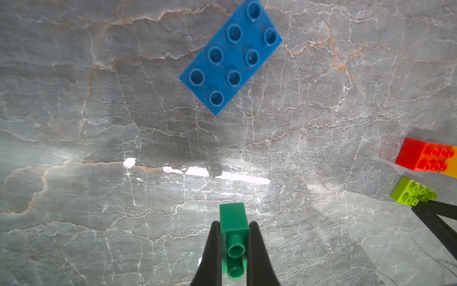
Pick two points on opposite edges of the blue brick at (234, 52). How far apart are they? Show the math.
Real size: about 6.2 cm
Edges: (196, 96), (268, 15)
Size in the image = sqrt((268 - 196)^2 + (96 - 15)^2) = 108 px
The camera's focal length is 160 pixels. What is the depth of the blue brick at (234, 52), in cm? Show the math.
Depth = focal length * real size / size in the image = 160 * 6.2 / 108 = 9.2 cm
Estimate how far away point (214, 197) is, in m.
0.14
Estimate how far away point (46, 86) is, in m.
0.10
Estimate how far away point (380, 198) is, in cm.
20.7
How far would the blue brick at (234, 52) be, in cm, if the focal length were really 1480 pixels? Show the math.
Depth = focal length * real size / size in the image = 1480 * 6.2 / 108 = 85.0 cm
